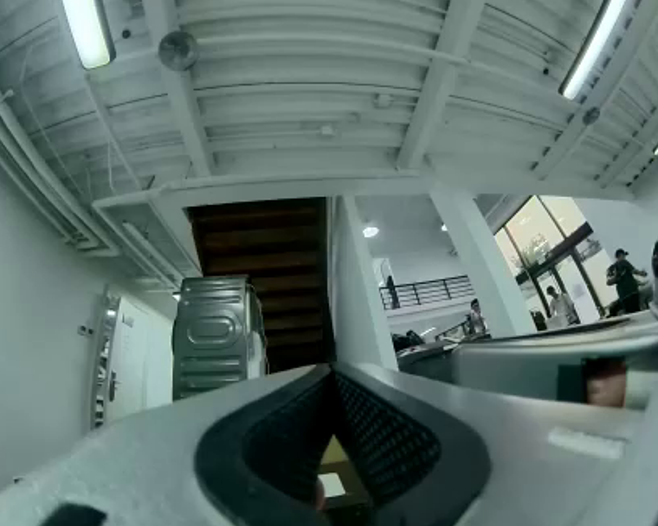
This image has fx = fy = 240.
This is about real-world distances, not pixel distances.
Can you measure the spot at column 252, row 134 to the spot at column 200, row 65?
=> That's roughly 2.0ft.
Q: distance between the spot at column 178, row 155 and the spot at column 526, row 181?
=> Best guess: 11.2ft.
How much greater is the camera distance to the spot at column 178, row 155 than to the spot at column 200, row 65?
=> Just about 1.7ft.
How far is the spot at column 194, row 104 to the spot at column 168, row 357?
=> Best guess: 12.0ft.
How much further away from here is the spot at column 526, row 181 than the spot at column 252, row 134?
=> Close to 1.9ft.
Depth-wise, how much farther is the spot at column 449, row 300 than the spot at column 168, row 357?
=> I'd say 2.4ft.
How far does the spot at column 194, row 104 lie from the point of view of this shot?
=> The spot at column 194, row 104 sits about 4.0ft away.
